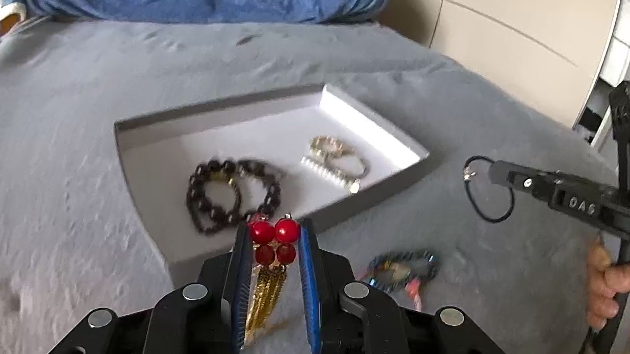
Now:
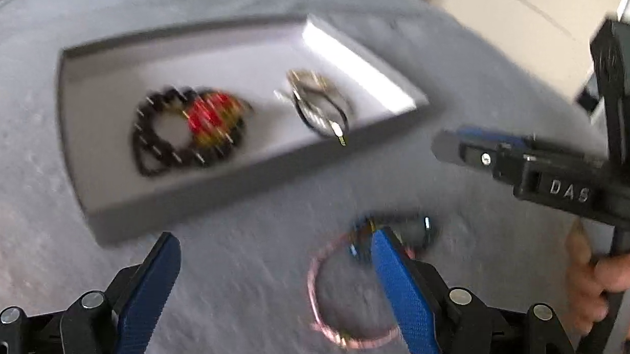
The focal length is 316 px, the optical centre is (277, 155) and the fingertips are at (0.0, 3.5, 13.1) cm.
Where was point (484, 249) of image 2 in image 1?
[481, 275]
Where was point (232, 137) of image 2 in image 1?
[270, 199]
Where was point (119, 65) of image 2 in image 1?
[165, 136]
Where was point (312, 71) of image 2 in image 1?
[331, 137]
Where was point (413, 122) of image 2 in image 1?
[417, 173]
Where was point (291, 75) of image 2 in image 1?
[313, 142]
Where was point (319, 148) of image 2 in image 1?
[341, 203]
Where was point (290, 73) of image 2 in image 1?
[313, 140]
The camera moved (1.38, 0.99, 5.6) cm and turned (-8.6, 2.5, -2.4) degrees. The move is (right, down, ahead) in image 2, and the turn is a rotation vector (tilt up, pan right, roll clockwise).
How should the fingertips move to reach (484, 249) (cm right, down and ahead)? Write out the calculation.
In image 1: (481, 275)
Lens distortion: too large to triangulate
Depth by eye ≈ 19.8 cm
Right of the camera ≈ 16.0 cm
Down from the camera ≈ 7.3 cm
From the fingertips = (right, down, depth) − fingertips = (16.0, 7.3, 19.8) − (0.0, 3.5, 13.1) = (16.0, 3.8, 6.7) cm
Between the fingers? no
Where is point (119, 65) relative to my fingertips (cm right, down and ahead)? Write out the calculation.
In image 1: (165, 136)
Lens distortion: too large to triangulate
Depth by eye ≈ 26.9 cm
Right of the camera ≈ -15.2 cm
Down from the camera ≈ -8.7 cm
From the fingertips = (right, down, depth) − fingertips = (-15.2, -8.7, 26.9) − (0.0, 3.5, 13.1) = (-15.2, -12.2, 13.8) cm
Between the fingers? no
